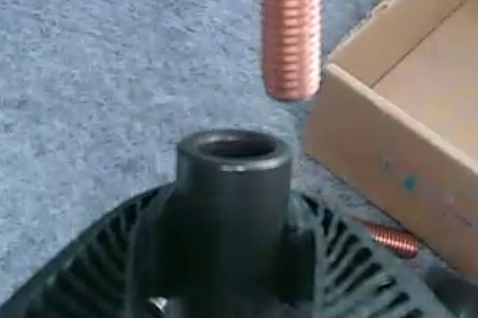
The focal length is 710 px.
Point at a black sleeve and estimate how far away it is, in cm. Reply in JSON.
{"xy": [224, 243], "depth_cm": 10.8}
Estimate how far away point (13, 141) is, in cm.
27.6
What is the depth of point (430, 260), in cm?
26.3
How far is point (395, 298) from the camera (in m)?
0.10
